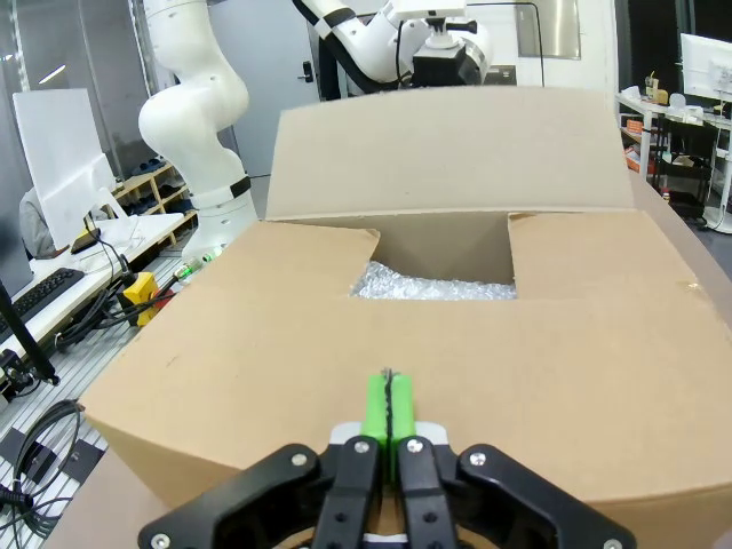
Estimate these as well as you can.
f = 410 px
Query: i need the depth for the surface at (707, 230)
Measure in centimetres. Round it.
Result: 202 cm
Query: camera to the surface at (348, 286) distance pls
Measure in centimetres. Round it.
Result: 26 cm
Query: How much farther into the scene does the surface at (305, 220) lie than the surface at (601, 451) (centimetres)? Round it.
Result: 24 cm
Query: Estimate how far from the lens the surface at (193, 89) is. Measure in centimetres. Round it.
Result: 56 cm
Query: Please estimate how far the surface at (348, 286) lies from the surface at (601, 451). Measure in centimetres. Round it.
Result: 17 cm
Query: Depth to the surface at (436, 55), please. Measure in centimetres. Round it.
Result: 39 cm
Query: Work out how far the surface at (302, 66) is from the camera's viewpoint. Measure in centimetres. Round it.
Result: 346 cm
